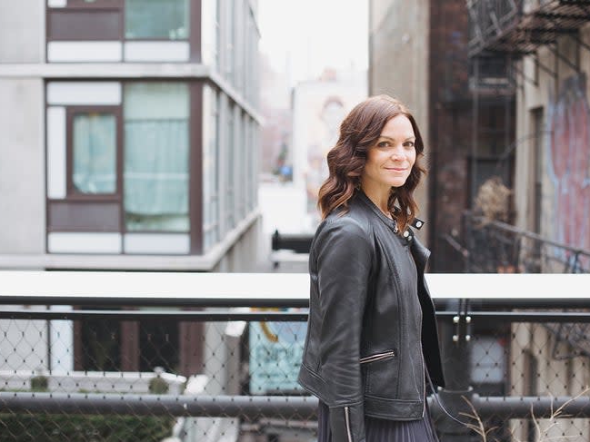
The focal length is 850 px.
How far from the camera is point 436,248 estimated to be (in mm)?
20494

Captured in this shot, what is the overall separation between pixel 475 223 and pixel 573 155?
449cm

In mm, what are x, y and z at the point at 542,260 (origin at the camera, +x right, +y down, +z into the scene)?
(3577, 579, 12312)

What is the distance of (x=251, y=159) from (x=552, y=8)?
16767mm

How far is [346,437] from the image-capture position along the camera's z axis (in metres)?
2.32

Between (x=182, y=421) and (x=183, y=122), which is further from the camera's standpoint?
(x=183, y=122)

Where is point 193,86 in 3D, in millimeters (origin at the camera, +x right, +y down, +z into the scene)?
(-1625, -2148, 13652)

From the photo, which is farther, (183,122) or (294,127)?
(294,127)

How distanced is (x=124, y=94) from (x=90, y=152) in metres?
1.07

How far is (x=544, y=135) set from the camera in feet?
46.8

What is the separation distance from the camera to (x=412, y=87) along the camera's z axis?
21702 mm

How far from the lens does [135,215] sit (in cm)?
1372

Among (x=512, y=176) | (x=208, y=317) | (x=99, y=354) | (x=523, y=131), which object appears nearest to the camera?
(x=208, y=317)

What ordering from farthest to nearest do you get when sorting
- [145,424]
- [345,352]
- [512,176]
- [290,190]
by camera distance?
1. [290,190]
2. [512,176]
3. [145,424]
4. [345,352]

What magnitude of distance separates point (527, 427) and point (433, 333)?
5.84 ft

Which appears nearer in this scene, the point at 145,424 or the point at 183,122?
the point at 145,424

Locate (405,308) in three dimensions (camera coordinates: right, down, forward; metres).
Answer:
(0.31, 0.25, 2.41)

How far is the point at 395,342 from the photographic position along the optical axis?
2401mm

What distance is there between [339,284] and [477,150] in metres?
18.2

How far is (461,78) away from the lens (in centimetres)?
2022

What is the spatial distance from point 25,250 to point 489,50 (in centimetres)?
834

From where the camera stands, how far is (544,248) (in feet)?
40.6

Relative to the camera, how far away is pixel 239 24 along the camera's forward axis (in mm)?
21454
